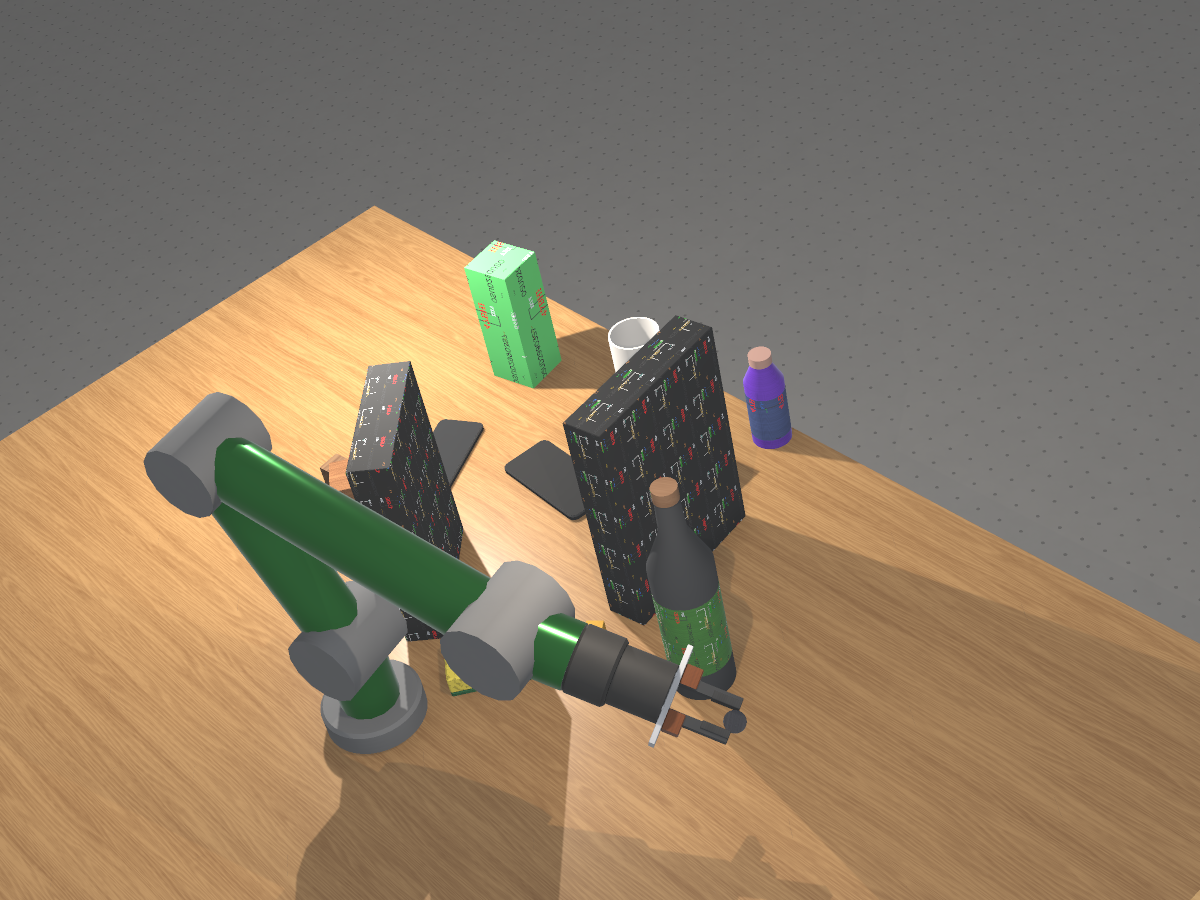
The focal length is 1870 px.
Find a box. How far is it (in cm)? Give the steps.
Position in the image: (513, 313)
Edge pixels: (494, 241), (534, 387)
Apparent size = sqrt((534 - 494)^2 + (387 - 241)^2) = 151 px
Physical size ≈ 21.4 cm
Distance from the camera = focal length * physical size / apparent size = 1870 * 21.4 / 151 = 265.0 cm
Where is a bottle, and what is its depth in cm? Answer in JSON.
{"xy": [766, 401], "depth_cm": 239.1}
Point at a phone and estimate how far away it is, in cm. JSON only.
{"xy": [549, 477], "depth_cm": 247.0}
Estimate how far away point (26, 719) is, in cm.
231.9
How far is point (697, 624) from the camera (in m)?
2.064
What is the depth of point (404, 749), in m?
2.171
